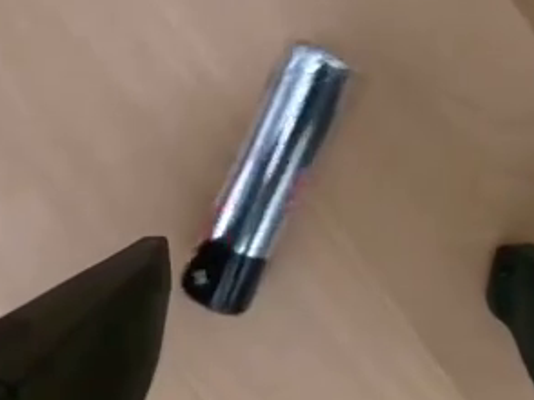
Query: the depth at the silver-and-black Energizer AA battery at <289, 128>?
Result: about 10.0 centimetres
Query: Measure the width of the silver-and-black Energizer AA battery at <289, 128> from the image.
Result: about 1.1 centimetres
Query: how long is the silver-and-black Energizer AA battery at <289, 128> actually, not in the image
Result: about 4.9 centimetres
